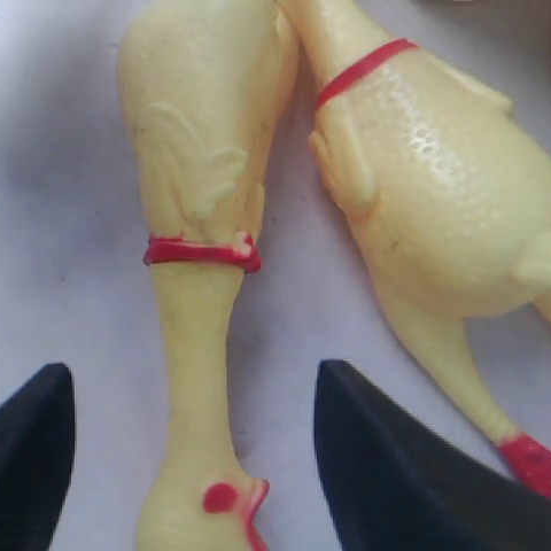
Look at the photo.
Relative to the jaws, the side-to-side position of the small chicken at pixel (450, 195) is 100 millimeters to the right.
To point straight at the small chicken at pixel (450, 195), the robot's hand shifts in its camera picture up.
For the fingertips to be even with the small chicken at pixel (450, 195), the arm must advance 111 millimeters.
